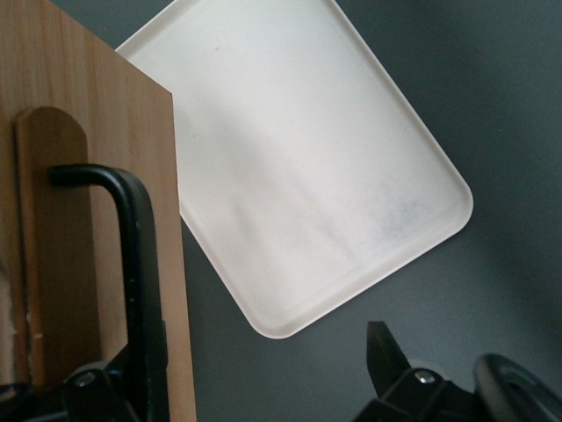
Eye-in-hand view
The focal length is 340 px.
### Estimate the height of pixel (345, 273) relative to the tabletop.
0.0 cm

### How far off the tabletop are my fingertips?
21.6 cm

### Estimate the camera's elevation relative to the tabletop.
36.6 cm

